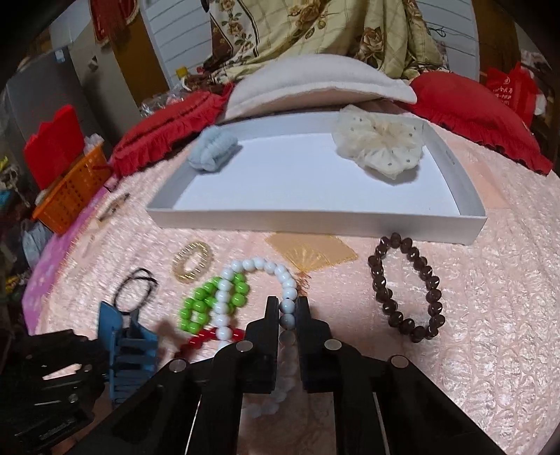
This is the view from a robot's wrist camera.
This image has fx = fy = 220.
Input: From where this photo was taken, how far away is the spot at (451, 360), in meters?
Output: Approximately 0.090 m.
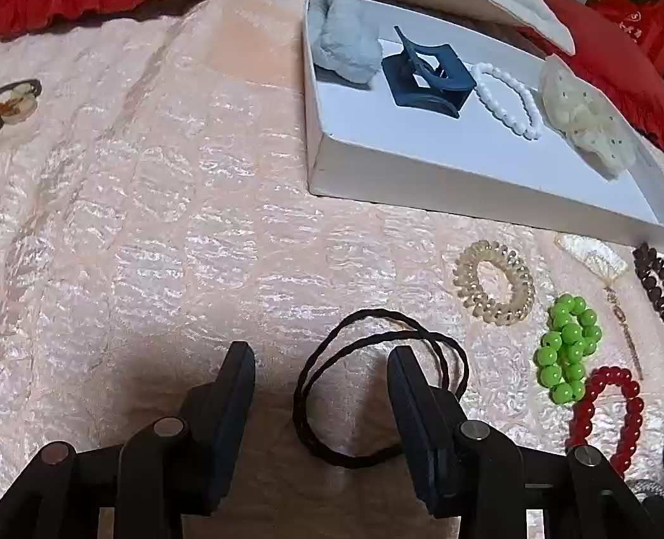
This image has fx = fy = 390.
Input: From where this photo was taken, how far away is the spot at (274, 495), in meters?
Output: Approximately 0.103 m.
